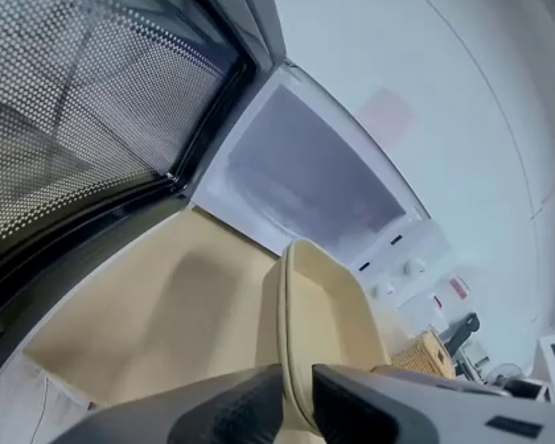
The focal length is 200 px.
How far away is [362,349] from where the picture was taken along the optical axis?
0.154 metres

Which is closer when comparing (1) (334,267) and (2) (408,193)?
(1) (334,267)

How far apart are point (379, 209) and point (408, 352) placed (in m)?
0.321

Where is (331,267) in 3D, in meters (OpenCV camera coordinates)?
(0.057, 0.048, 0.203)

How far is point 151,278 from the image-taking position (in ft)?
0.649

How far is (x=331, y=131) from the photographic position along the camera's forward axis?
280 millimetres

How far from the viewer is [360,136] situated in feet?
0.911

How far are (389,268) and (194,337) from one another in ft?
1.143

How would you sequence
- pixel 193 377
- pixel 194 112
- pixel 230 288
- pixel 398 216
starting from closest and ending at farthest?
pixel 193 377 < pixel 194 112 < pixel 230 288 < pixel 398 216

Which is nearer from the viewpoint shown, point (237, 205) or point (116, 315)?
point (116, 315)

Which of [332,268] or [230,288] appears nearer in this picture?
[332,268]

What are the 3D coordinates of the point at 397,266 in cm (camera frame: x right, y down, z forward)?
(23.2, 7.9, 33.9)

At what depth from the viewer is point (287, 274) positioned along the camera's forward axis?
5.63 inches

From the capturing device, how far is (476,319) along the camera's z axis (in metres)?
1.389

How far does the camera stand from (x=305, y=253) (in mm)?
193

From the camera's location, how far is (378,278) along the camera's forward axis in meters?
0.353

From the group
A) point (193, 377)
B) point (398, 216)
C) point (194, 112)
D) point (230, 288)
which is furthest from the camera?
point (398, 216)

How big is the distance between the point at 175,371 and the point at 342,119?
0.357 metres

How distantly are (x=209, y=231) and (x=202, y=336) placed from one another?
0.180 meters

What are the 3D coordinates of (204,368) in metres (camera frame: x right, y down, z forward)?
(-0.075, 0.136, 0.154)

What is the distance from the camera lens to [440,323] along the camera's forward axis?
1173 mm

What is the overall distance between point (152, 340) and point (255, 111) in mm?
299

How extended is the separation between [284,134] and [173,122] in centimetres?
15.9
